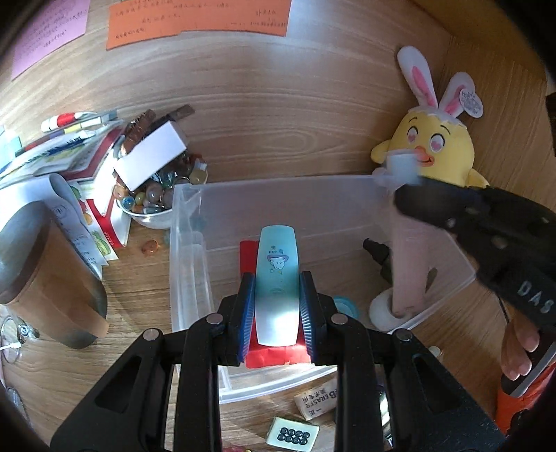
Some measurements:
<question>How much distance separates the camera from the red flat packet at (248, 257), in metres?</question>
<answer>Around 0.204m.</answer>
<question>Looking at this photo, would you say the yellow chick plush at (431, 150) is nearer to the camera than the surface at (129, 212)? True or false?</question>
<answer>false</answer>
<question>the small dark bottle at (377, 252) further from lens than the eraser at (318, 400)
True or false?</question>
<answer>true</answer>
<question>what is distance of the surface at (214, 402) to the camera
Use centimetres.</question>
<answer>4.1cm.</answer>
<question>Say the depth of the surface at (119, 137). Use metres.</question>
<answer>It's about 0.161m away.</answer>
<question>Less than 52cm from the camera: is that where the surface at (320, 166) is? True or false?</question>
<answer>true</answer>
